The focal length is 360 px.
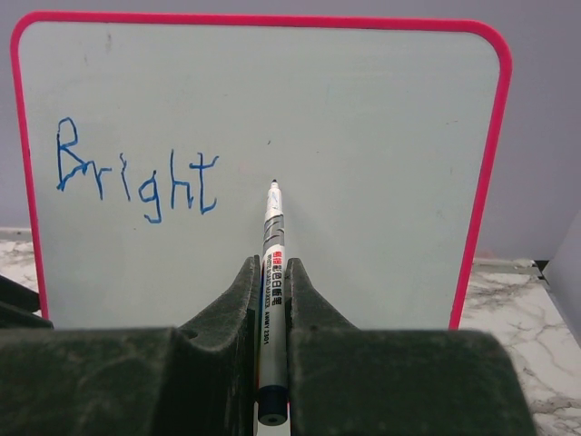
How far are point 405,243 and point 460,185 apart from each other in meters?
0.04

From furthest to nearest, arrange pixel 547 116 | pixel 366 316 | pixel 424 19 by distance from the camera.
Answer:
pixel 547 116
pixel 366 316
pixel 424 19

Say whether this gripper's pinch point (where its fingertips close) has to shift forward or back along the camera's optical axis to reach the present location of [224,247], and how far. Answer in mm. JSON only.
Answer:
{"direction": "forward", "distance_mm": 83}

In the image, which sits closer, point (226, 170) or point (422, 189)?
point (422, 189)

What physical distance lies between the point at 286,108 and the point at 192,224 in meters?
0.10

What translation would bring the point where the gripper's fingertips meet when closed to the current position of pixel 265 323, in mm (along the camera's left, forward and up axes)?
(3, -39, -12)

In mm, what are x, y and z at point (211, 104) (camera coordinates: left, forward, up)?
(49, 212, 70)

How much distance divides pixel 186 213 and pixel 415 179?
0.14 meters

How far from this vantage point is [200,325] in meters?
0.08

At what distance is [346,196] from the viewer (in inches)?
8.24

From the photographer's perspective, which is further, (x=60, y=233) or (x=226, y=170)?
(x=60, y=233)

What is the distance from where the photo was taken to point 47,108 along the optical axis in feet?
0.76

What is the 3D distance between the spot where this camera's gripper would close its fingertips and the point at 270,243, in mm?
13

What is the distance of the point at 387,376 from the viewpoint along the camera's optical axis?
0.107 ft

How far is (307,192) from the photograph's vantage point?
0.21 meters

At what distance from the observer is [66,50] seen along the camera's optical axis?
0.725 ft

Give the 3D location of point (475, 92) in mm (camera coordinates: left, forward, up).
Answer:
(-94, 183, 67)

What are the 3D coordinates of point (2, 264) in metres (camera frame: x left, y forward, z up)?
(0.498, 0.601, -0.075)

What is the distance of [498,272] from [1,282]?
655 millimetres

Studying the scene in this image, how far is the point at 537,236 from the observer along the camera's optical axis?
0.58m

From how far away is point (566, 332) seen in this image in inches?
19.49

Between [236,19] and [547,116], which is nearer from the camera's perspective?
[236,19]

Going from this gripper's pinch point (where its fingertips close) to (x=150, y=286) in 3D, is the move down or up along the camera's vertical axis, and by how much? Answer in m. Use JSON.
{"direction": "down", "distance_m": 0.027}

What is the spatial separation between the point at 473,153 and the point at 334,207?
3.18 inches

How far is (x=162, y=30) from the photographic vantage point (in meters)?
0.21

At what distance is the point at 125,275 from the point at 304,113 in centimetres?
16.9

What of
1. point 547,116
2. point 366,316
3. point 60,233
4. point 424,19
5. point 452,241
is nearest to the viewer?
point 424,19
